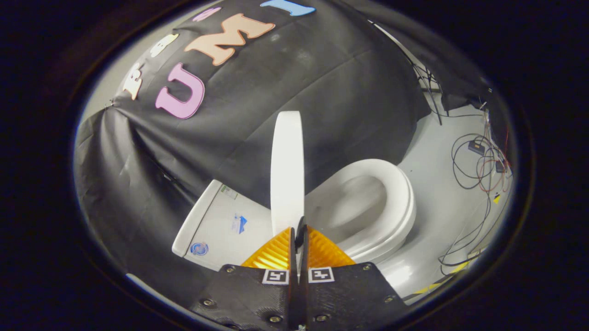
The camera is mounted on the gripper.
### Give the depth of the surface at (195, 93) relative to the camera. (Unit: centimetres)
about 53.1 cm

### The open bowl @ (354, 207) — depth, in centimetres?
about 48.4 cm

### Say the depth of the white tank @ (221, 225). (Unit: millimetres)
about 390 mm

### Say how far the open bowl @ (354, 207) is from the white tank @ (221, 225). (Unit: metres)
about 0.442 m

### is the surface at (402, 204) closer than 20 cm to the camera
no

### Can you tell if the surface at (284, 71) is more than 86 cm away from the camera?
no

